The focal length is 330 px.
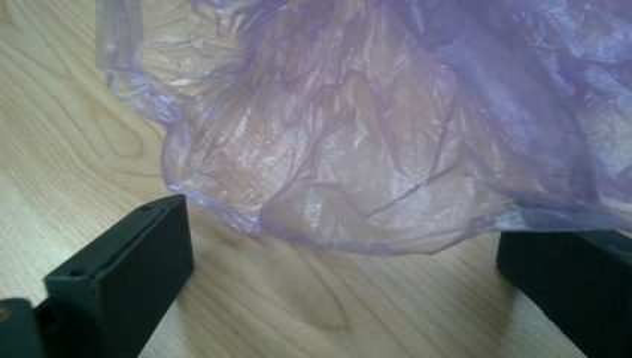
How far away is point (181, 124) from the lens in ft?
0.334

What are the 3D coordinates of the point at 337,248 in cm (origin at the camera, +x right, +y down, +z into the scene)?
(0.6, 2.0, 9.2)

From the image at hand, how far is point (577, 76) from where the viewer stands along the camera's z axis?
0.113 metres

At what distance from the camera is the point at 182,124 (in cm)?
10.2

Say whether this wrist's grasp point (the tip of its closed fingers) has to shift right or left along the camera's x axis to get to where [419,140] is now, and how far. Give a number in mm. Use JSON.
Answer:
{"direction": "right", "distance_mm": 22}

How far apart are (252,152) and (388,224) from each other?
0.043 metres

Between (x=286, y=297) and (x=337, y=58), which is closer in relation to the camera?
(x=286, y=297)

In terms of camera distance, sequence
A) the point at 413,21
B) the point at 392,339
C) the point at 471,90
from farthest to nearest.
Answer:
the point at 413,21
the point at 471,90
the point at 392,339

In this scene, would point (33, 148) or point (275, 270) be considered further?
point (33, 148)

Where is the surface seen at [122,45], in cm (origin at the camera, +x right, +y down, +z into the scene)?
(-8.2, -5.7, 13.7)

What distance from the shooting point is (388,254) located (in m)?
0.088

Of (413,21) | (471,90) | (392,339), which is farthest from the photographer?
(413,21)

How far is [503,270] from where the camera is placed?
3.62 inches

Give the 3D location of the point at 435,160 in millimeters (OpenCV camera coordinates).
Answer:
(35, -5, 94)

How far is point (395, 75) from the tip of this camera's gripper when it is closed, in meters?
0.047

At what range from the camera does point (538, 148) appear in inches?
3.80

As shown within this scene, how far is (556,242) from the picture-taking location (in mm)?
67

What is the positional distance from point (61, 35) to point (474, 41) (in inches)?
6.86

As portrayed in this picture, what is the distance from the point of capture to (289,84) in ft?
0.356

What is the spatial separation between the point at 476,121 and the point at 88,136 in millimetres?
133

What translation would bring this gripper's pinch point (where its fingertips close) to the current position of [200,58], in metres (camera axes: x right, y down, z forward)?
(-0.051, -0.051, 0.006)

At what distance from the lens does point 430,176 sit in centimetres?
9.1

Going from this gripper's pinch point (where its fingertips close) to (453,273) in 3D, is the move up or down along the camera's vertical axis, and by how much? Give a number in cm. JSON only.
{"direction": "down", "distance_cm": 2.1}

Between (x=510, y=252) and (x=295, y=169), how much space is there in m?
0.059

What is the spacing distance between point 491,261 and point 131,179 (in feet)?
0.379

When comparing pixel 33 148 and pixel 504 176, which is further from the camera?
pixel 33 148
